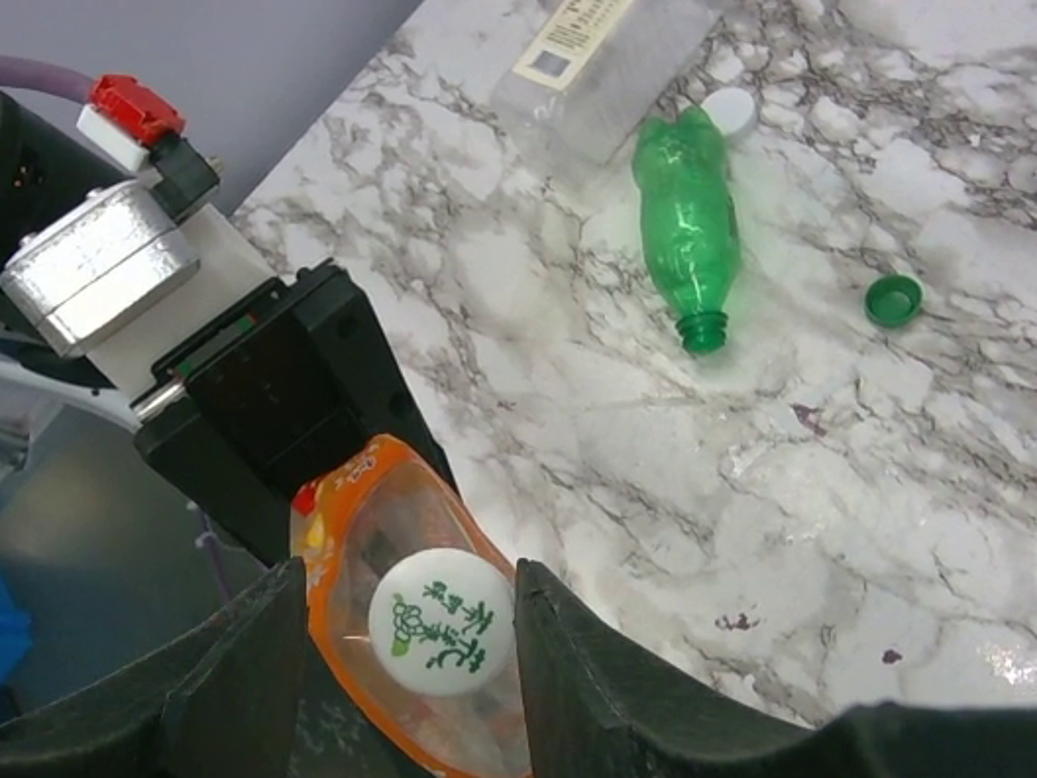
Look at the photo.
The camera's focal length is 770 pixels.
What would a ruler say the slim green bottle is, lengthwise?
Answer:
roughly 15.5cm
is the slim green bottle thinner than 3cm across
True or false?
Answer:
false
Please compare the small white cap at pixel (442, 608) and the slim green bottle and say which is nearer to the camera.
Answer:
the small white cap
